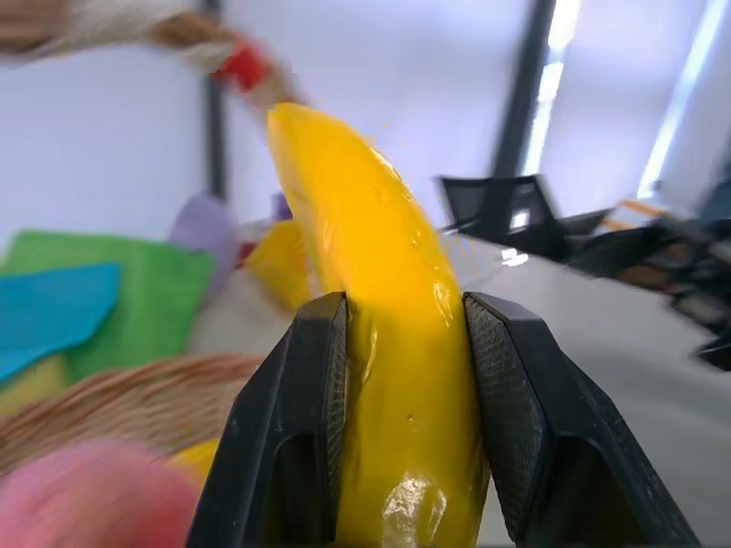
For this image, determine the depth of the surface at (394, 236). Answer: Somewhere near 4.2 inches.
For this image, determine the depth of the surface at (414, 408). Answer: Somewhere near 3.2 inches.
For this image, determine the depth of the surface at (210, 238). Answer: Somewhere near 17.5 inches.
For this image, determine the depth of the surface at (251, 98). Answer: Somewhere near 5.2 inches.
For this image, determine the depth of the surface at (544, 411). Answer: Somewhere near 2.4 inches.
